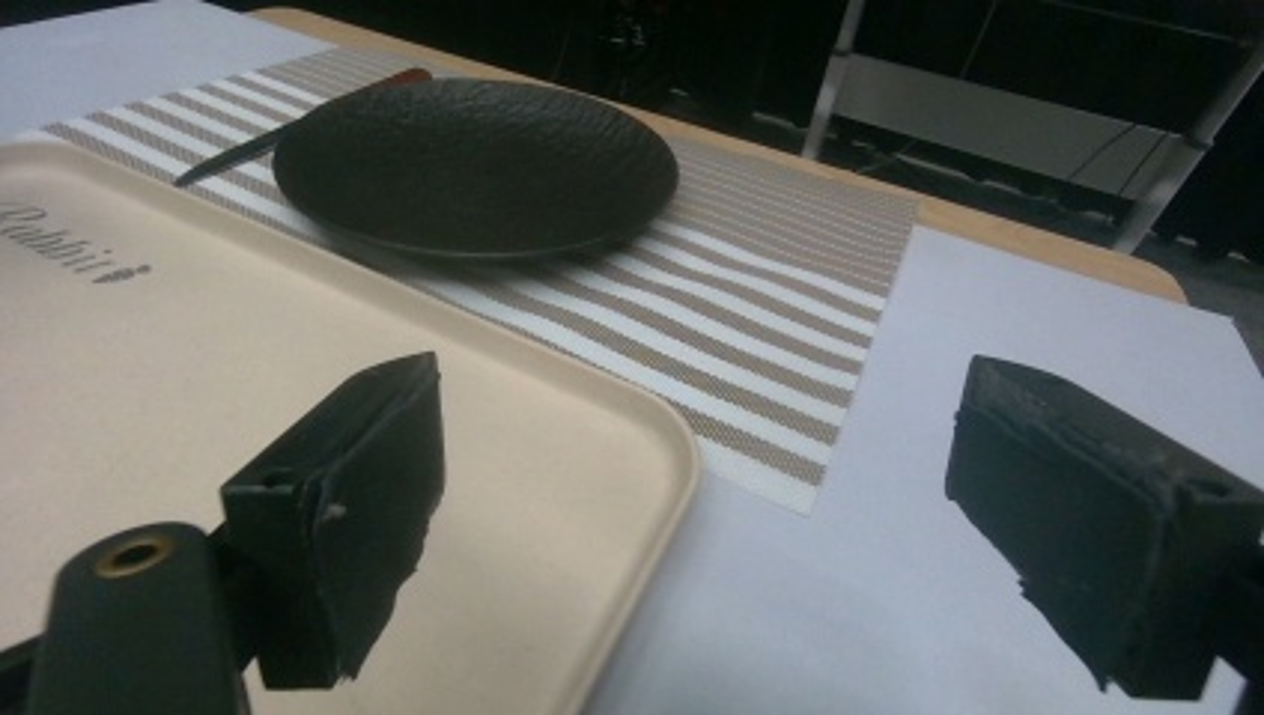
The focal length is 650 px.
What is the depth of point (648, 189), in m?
0.344
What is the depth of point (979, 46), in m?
1.613
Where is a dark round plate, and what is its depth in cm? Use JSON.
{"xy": [454, 168], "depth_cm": 36.1}
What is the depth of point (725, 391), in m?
0.261
